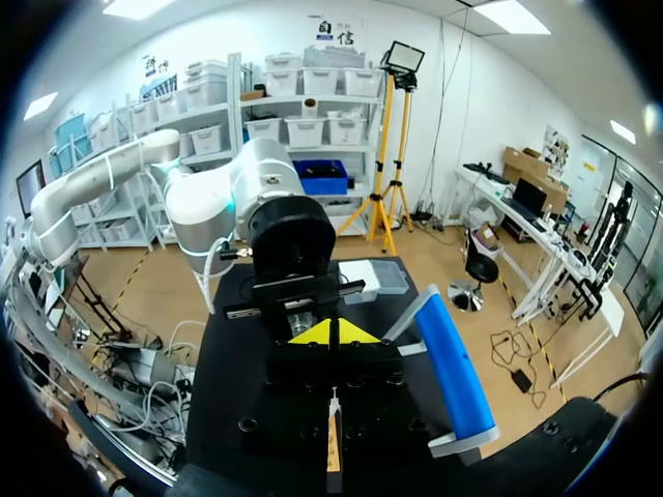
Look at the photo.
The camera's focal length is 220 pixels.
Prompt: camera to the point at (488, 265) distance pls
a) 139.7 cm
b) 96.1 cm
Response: a) 139.7 cm

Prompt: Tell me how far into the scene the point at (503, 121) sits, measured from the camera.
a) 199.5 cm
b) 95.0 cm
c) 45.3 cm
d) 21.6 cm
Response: a) 199.5 cm

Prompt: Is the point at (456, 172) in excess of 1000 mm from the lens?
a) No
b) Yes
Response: b) Yes

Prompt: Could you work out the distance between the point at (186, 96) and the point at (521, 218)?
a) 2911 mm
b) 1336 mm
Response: a) 2911 mm

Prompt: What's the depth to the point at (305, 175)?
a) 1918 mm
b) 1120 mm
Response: a) 1918 mm

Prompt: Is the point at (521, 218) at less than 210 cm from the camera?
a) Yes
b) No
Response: a) Yes

